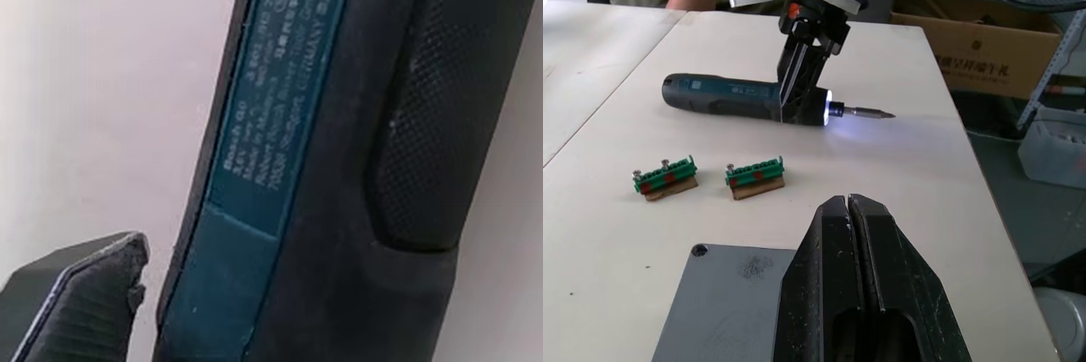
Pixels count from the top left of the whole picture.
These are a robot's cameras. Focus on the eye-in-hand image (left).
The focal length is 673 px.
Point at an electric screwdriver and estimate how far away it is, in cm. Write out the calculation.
Location: (369, 146)
Edges: (203, 145), (463, 222)
Apparent span = √((463 − 203)² + (222 − 145)²) = 271 px
Physical span ≈ 3.4 cm
Depth = focal length × physical span / apparent span = 673 × 3.4 / 271 = 8.4 cm
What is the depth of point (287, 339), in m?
0.084
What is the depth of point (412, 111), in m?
0.078
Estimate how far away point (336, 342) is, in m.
0.084
